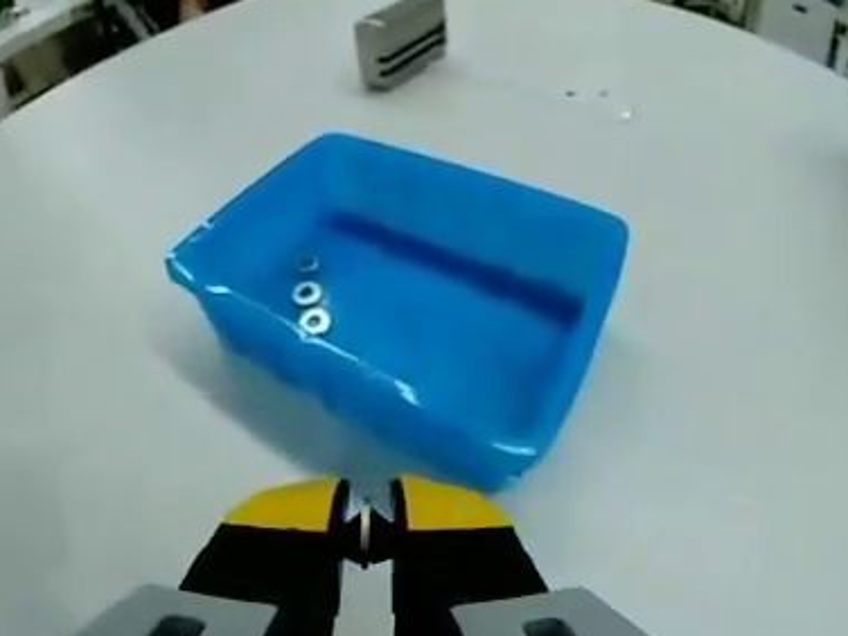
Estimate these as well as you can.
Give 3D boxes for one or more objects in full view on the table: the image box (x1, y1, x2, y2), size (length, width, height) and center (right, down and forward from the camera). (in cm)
1. blue plastic bin: [167, 135, 627, 489]; [16.9, 12.3, 5.4]; [-1.0, -1.4, 20.7] cm

